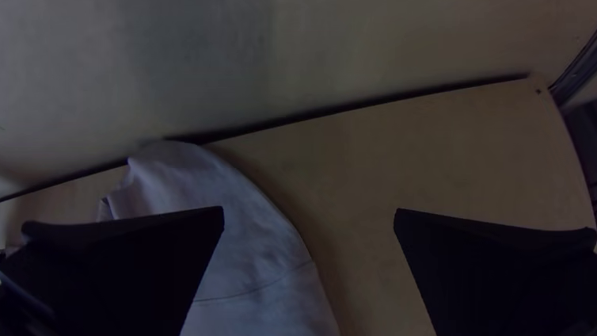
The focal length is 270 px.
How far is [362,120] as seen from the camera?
9.13 inches

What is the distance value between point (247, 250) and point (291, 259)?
0.120 ft

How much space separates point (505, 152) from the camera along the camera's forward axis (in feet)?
0.661

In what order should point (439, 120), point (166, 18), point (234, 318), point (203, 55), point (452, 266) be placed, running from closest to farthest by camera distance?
point (452, 266) → point (166, 18) → point (203, 55) → point (234, 318) → point (439, 120)

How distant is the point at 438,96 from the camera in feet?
0.751

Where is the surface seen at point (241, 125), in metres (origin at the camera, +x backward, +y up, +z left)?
(-0.259, 0.041, 0.056)

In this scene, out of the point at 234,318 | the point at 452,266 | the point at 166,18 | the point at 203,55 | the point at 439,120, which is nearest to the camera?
the point at 452,266

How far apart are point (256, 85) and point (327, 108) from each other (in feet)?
0.243

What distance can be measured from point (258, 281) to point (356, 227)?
0.289ft

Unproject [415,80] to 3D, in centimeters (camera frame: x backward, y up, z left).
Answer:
(-23.1, 8.1, -11.0)

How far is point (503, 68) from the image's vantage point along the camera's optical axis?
0.220 m

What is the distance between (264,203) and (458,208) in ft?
0.527

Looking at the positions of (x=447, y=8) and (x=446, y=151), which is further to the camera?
(x=446, y=151)

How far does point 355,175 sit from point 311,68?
0.303ft

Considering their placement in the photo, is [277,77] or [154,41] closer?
[154,41]

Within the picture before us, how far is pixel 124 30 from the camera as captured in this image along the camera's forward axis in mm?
130

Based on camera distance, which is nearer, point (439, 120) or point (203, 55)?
point (203, 55)

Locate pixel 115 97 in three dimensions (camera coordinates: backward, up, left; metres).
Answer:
(-0.185, 0.056, 0.154)

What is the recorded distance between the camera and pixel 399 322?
178 mm

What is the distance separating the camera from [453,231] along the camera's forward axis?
67mm

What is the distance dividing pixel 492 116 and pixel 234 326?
301mm

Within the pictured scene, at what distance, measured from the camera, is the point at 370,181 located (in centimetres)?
21.5

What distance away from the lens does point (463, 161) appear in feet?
0.680
